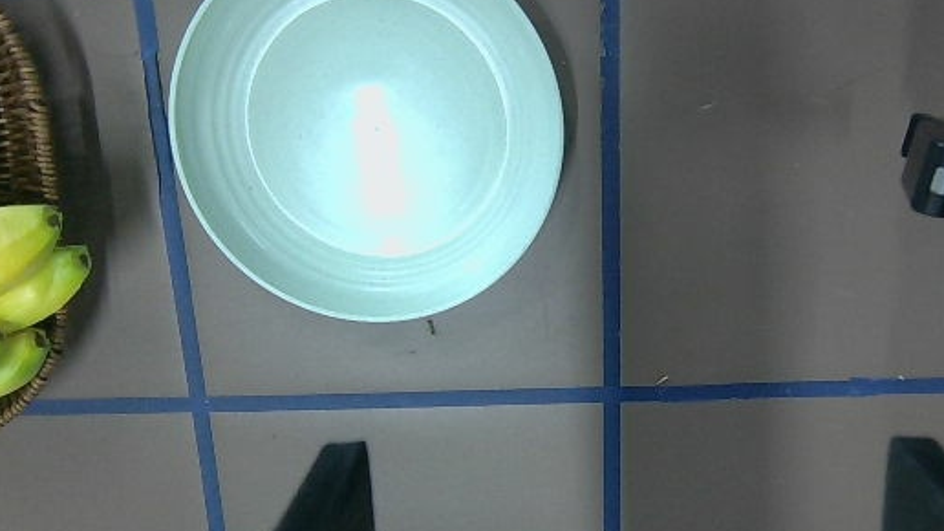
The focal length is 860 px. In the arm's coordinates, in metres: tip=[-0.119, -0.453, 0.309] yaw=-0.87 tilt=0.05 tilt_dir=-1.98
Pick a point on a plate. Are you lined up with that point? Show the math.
Plate: at (364, 108)
Where the gripper would land: (587, 178)
Offset right in the image ≈ -0.115 m
Offset up in the image ≈ 0.039 m
Image right, in the arm's axes = (cos(yaw), sin(yaw)) = (cos(-0.87), sin(-0.87)) = (0.645, -0.764)
Image up, in the arm's axes = (-sin(yaw), cos(yaw)) = (0.764, 0.645)
Move = offset right × image right + offset up × image up = -0.115 × (0.645, -0.764) + 0.039 × (0.764, 0.645) = (-0.044, 0.113) m
Goal = tip + move = (-0.119, -0.453) + (-0.044, 0.113) = (-0.163, -0.340) m
Distance to move = √((-0.044)² + 0.113²) = 0.121 m
Lined up (within 0.02 m)? 0.121 ≥ 0.02, so no
